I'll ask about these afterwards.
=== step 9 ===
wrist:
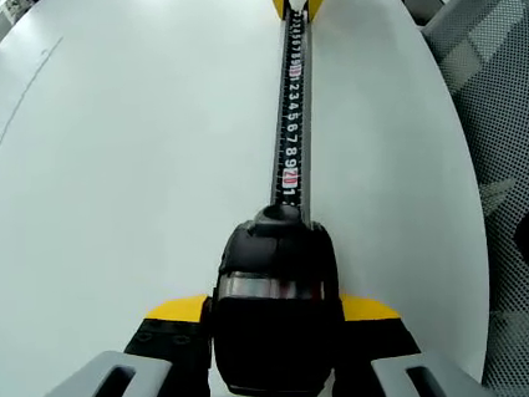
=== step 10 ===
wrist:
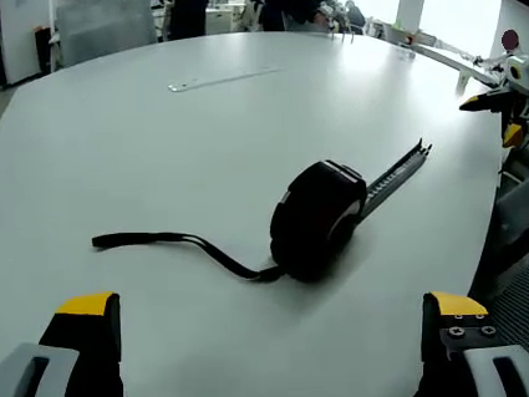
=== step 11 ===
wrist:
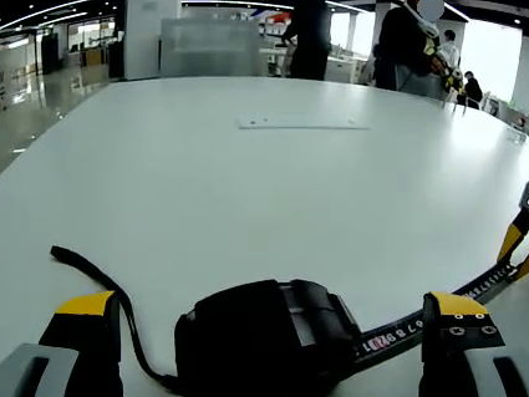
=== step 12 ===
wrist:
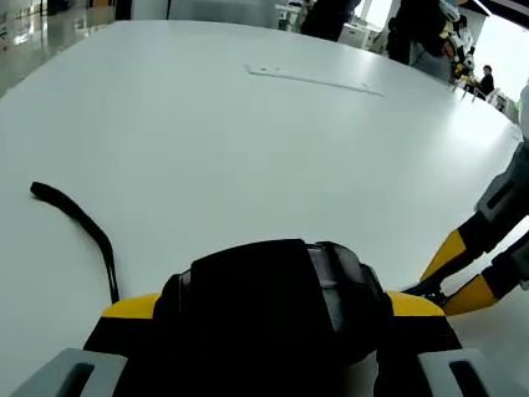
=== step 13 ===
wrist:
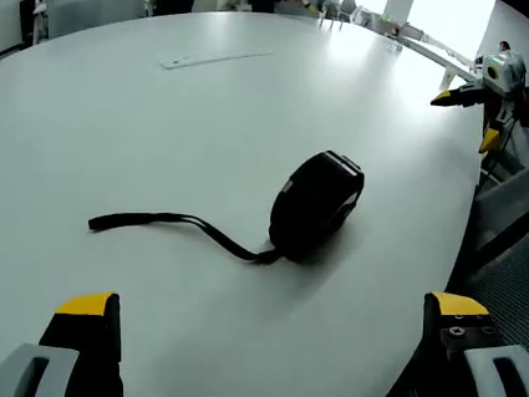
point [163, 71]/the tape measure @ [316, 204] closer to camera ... the tape measure @ [316, 204]
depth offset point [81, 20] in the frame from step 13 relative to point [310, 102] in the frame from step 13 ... 21.5 centimetres
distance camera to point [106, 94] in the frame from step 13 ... 36.9 centimetres
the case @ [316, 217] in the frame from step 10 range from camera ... 17.8 centimetres
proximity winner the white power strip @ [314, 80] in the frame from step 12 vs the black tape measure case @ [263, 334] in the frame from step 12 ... the black tape measure case
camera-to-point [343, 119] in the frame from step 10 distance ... 44.7 centimetres
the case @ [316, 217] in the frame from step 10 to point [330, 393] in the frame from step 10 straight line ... 13.1 centimetres
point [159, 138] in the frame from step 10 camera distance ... 35.9 centimetres
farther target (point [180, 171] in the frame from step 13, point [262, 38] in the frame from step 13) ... point [262, 38] in the frame from step 13
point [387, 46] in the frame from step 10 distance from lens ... 143.3 centimetres
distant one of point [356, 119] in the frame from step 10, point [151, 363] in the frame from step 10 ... point [356, 119] in the frame from step 10
